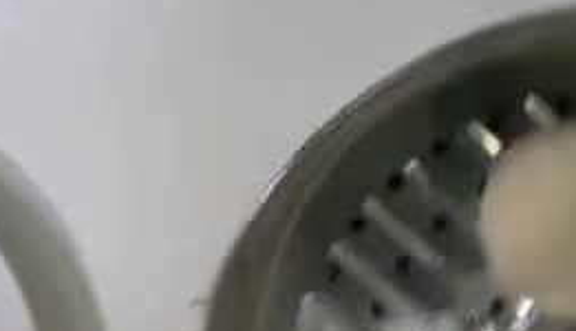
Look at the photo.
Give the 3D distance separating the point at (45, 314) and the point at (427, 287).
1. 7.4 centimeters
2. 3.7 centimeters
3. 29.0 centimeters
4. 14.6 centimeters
3

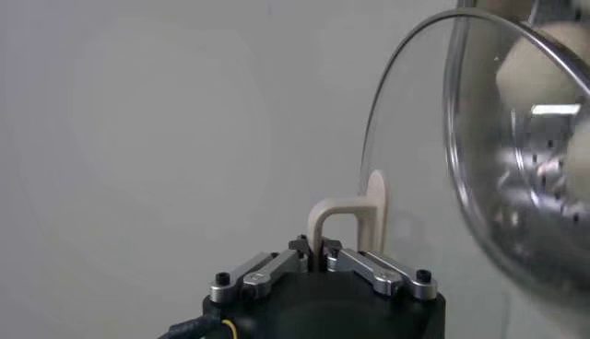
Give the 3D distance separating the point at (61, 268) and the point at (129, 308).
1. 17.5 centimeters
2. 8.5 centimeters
1

